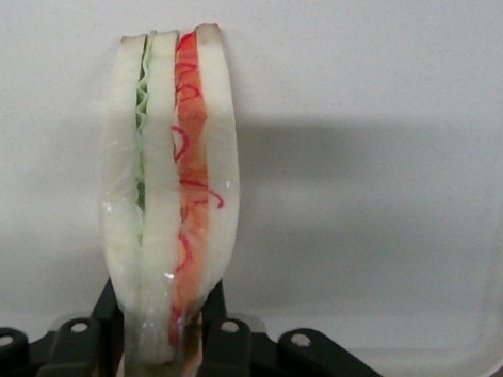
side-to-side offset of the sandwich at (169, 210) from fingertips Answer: right: 0.003 meters
